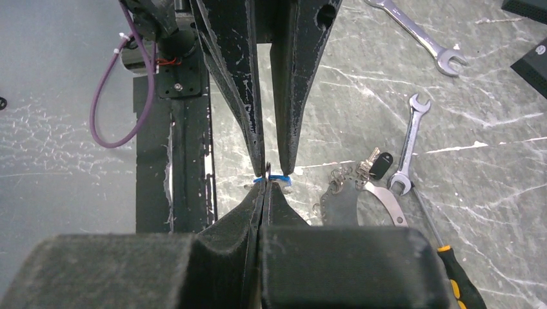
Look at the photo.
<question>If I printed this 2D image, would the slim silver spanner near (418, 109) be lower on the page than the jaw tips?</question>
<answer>no</answer>
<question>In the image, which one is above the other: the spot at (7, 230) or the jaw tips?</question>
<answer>the jaw tips</answer>
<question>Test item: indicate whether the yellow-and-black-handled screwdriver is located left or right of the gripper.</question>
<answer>right</answer>
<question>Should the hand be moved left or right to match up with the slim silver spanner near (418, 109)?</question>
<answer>right</answer>
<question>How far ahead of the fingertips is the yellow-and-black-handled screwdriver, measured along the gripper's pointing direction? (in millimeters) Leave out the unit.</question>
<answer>13</answer>
